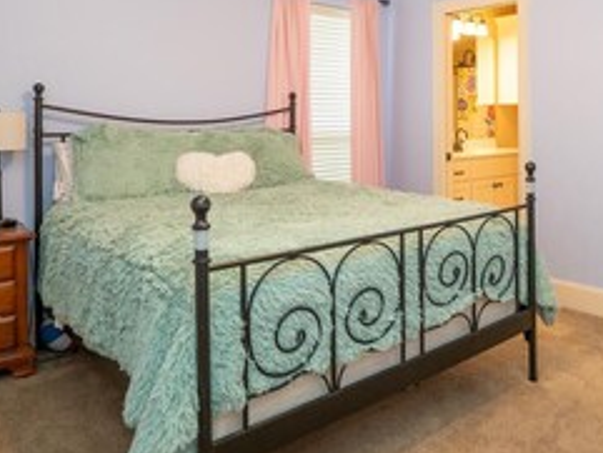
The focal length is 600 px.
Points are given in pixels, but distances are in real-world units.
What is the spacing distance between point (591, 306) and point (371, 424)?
1891mm

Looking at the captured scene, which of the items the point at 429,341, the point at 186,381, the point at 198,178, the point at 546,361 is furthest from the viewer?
the point at 198,178

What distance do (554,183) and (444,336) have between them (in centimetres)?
182

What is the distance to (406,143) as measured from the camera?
5070 millimetres

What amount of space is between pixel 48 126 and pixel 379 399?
262 centimetres

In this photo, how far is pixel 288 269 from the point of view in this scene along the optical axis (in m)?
2.17

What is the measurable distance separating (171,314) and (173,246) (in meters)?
0.40

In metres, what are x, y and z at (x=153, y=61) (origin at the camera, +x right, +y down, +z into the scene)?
(-0.92, -1.12, 4.15)

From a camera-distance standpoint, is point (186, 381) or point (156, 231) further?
point (156, 231)

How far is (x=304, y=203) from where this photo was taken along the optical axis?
3.36m

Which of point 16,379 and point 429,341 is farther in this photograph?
point 16,379

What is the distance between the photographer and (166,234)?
2657 millimetres

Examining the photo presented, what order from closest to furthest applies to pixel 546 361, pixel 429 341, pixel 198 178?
pixel 429 341 < pixel 546 361 < pixel 198 178

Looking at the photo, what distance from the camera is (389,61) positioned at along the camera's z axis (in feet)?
16.8

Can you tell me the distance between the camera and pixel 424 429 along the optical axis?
2644 millimetres

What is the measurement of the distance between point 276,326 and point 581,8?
2907mm

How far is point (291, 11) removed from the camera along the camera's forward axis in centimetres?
453

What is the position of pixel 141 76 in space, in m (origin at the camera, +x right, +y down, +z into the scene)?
(-0.99, -1.01, 4.13)

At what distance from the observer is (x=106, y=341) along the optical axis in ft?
8.64

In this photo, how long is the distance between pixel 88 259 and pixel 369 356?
1.32 m

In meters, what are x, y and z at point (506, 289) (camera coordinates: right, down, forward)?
(0.99, 0.29, 2.82)

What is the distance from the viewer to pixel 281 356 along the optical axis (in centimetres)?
215

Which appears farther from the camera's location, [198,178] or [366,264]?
[198,178]
